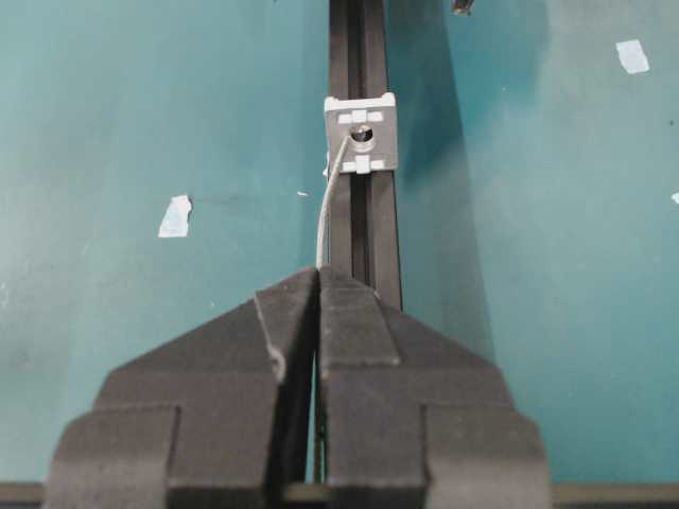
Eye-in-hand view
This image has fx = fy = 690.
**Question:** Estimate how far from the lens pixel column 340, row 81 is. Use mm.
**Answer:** approx. 226 mm

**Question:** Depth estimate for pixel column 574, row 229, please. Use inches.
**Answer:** approx. 9.1 in

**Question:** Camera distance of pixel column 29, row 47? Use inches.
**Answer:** approx. 11.8 in

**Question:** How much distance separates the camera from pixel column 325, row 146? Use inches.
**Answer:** approx. 10.1 in

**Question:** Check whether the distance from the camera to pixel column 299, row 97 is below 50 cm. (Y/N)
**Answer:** Y

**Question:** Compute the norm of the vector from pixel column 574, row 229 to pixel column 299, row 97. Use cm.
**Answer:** approx. 11.6 cm

